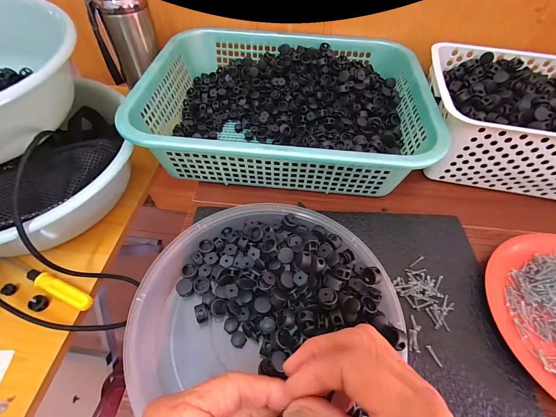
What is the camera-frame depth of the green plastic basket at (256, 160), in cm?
42.6
